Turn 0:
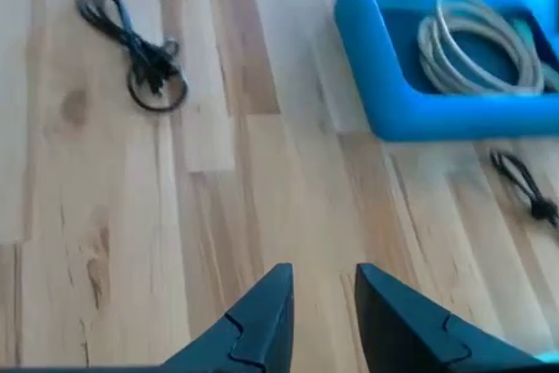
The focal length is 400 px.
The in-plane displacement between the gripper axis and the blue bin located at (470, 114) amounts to 13.1 centimeters to the right and 1.5 centimeters up.
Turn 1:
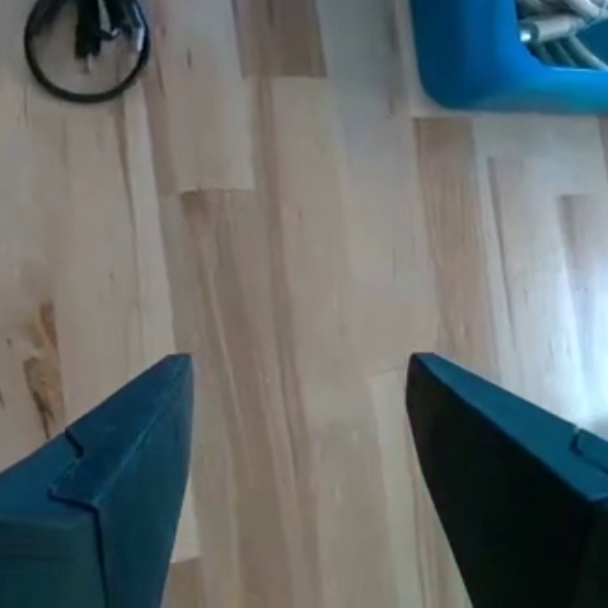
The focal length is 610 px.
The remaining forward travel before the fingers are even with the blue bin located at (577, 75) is 16.9 centimeters.
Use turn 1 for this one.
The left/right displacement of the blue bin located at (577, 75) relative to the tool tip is 12.5 centimeters to the right.
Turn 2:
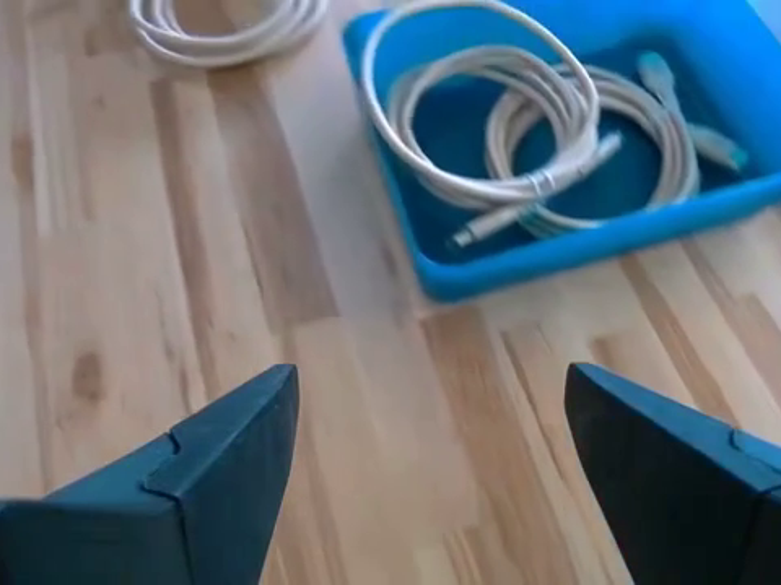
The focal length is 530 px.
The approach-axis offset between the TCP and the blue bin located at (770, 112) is 25.2 centimeters.
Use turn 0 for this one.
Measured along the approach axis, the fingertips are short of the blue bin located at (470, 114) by 22.8 centimeters.
